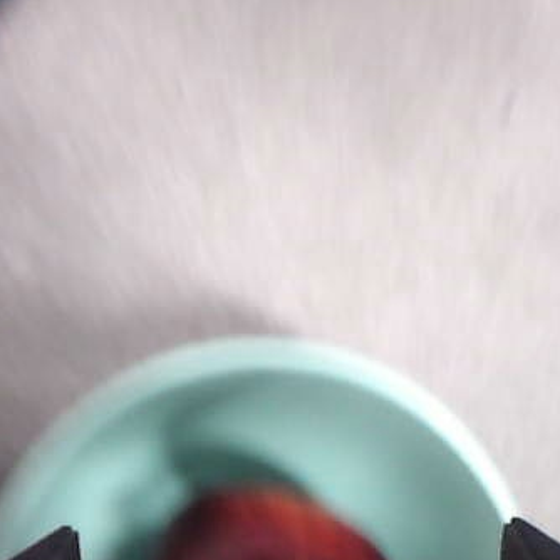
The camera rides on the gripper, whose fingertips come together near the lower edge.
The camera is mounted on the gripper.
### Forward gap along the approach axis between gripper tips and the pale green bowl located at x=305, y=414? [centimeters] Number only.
7.4

